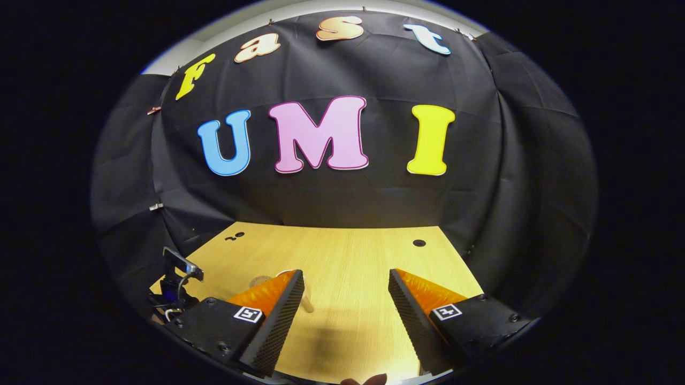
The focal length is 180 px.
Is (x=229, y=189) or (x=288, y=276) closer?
(x=288, y=276)

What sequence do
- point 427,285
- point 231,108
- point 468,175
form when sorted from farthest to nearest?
1. point 468,175
2. point 231,108
3. point 427,285

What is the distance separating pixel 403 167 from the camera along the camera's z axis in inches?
23.31

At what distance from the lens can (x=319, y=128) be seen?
543 mm

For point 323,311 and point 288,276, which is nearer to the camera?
point 288,276

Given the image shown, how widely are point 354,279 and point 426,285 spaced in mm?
411

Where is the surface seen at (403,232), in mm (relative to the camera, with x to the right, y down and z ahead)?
(264, 173, 693)

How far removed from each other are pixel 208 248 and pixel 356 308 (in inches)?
25.89

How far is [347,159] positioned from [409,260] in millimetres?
454

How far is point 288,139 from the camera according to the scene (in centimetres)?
56.2

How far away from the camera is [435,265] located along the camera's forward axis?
1.570 feet

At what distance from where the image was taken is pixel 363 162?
59.2 cm

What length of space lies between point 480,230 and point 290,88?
1.09 metres

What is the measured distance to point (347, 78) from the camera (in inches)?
18.12

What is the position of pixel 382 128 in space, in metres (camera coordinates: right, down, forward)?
(0.141, -0.267, 0.538)

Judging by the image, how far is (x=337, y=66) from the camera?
0.44 m

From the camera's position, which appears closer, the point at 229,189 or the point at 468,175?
the point at 468,175

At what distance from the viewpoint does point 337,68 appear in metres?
0.44

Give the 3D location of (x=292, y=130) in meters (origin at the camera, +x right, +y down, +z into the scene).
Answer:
(-0.170, -0.266, 0.546)

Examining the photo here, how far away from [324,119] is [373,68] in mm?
288

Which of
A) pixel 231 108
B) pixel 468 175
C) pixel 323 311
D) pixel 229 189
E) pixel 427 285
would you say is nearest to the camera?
pixel 427 285

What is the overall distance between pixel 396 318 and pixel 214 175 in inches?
35.83

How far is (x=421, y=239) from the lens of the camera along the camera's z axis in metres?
0.63
